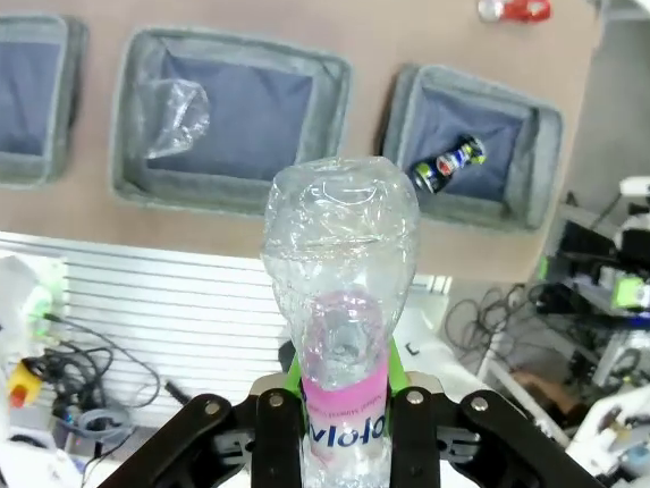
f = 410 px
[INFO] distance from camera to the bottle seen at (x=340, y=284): 9.7 centimetres
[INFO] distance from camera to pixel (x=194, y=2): 46.7 centimetres
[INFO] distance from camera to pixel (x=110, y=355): 76.6 centimetres
